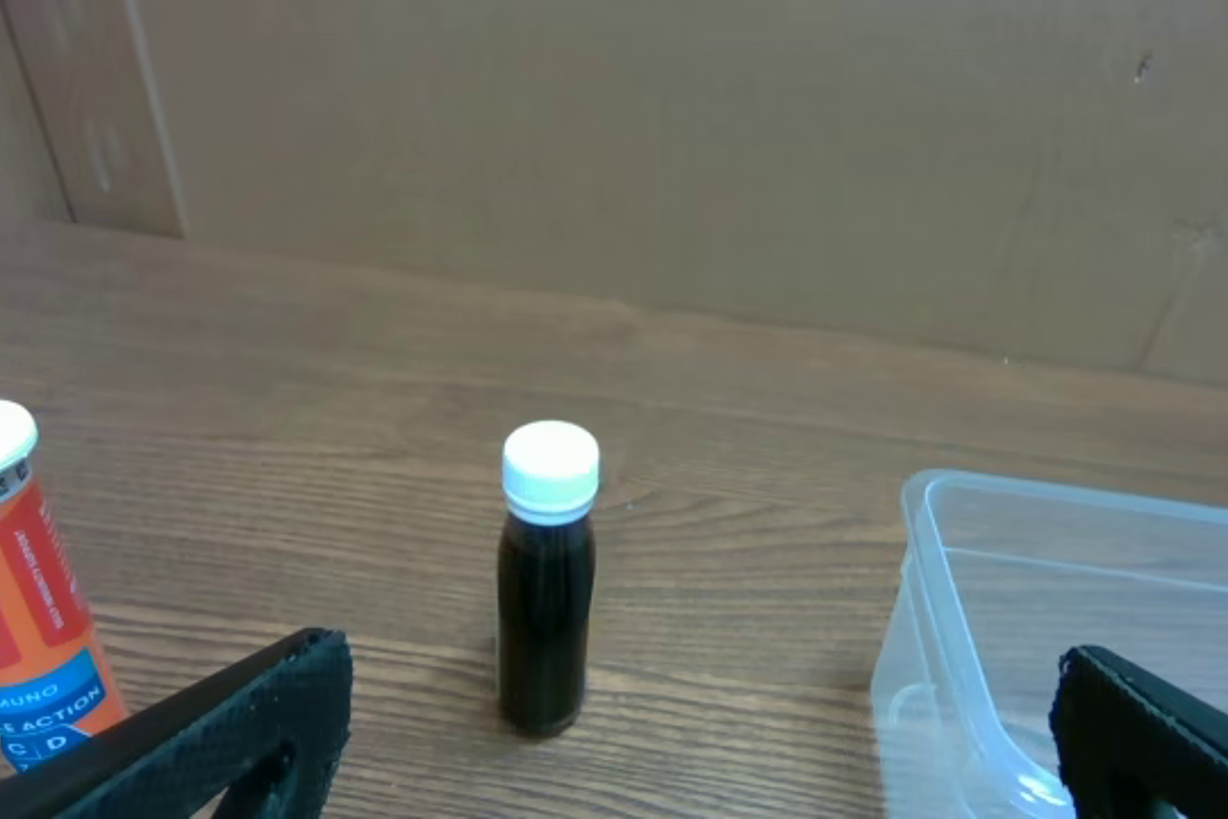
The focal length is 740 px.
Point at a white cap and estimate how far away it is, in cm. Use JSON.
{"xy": [549, 456], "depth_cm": 22.6}
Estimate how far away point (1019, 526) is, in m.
0.273
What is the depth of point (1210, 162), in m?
0.544
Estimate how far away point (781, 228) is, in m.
0.580
